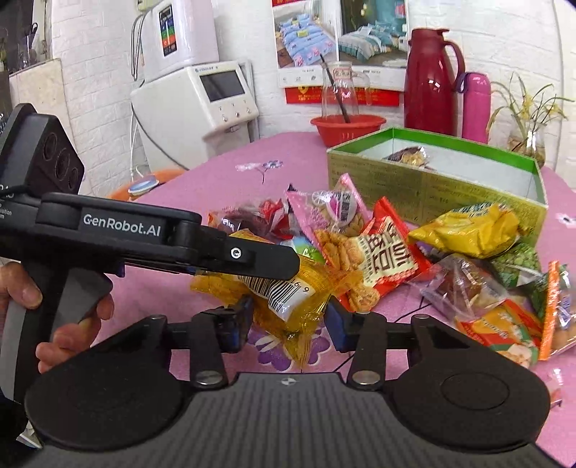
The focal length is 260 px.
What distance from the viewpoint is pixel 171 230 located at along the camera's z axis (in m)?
0.097

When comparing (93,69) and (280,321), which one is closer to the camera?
(280,321)

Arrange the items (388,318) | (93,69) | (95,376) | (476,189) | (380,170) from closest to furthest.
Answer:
(95,376) < (388,318) < (476,189) < (380,170) < (93,69)

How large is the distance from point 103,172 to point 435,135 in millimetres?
1098

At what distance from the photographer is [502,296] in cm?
16.1

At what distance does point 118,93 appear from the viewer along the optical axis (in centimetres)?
81.4

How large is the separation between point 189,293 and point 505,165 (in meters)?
0.476

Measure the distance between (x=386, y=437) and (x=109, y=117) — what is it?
1.182 metres

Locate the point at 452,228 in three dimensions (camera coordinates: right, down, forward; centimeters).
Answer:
(13.0, -0.4, 18.7)

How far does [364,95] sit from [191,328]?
719 mm

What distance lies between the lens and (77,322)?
10.8cm

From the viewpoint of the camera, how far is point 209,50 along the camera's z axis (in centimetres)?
68.7

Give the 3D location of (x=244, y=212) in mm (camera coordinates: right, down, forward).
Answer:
(-45, -21, 263)

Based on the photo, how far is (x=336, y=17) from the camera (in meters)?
0.540

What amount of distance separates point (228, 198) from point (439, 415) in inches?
15.99

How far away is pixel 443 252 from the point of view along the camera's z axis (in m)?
0.193

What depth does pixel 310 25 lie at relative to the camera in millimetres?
586

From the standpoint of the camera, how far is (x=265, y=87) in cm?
78.9

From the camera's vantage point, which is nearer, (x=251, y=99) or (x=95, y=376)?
(x=95, y=376)

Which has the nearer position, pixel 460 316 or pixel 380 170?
pixel 460 316

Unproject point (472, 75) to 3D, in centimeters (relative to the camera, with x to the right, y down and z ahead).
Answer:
(36.0, -31.2, 36.5)

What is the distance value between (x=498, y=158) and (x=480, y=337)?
13.49 inches

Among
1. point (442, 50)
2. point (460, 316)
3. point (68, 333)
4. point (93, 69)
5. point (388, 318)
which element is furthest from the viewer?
point (93, 69)
